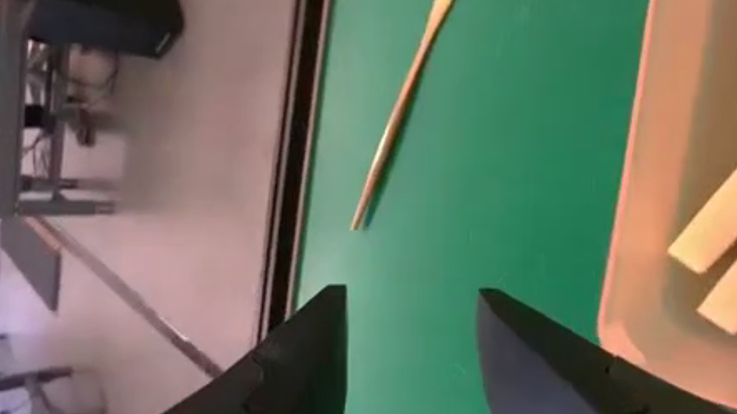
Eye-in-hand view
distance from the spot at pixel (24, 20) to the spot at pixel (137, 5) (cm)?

About 40.8 centimeters.

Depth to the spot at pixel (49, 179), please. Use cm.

272.4 centimeters, roughly.

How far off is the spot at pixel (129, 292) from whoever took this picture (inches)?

The depth is 104.3 inches.

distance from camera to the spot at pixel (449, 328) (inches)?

Close to 14.5 inches.

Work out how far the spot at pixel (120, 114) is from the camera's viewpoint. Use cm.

Depth: 272.3 centimeters.

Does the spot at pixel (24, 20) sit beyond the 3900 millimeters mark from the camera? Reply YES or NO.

NO

